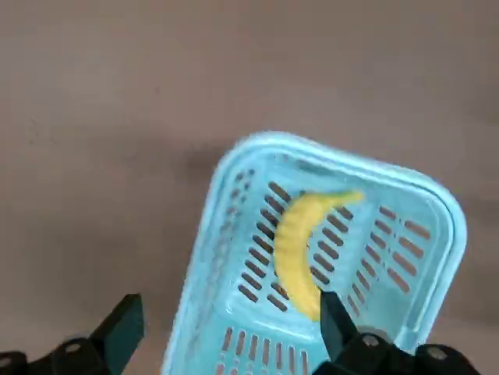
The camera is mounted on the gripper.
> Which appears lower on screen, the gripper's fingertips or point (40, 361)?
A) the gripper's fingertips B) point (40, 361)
B
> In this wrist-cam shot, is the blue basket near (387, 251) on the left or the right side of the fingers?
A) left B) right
B
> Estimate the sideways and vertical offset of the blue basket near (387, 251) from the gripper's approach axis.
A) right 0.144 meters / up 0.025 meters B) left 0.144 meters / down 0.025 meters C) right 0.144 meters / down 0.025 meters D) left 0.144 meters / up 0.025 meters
C
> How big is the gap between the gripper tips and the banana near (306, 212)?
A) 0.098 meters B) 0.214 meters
B
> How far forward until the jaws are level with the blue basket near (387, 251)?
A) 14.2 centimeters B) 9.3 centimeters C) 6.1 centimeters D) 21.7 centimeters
A
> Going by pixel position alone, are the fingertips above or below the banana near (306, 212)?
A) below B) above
A
